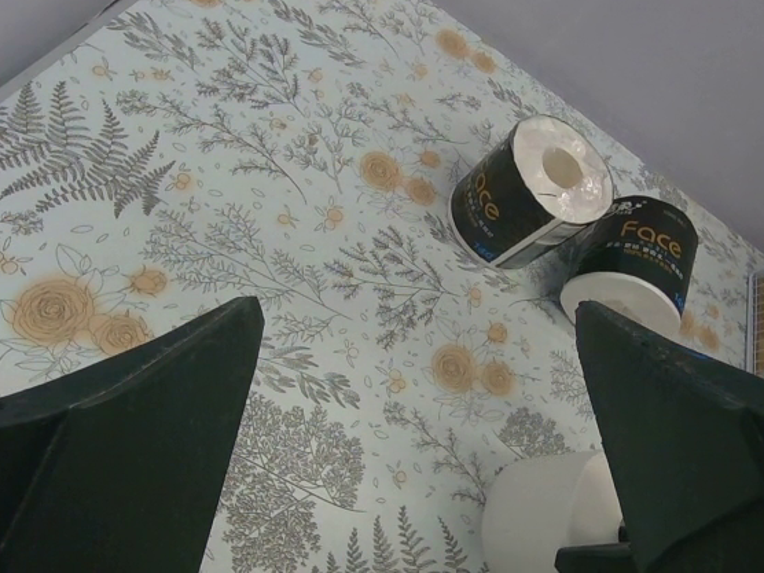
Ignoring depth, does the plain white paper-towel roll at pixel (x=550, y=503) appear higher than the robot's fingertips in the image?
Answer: No.
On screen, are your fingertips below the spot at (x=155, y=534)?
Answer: No.
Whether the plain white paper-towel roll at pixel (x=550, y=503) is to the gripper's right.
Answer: Yes
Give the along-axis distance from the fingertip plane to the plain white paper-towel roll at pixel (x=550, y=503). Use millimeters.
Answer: Estimated 10 mm.
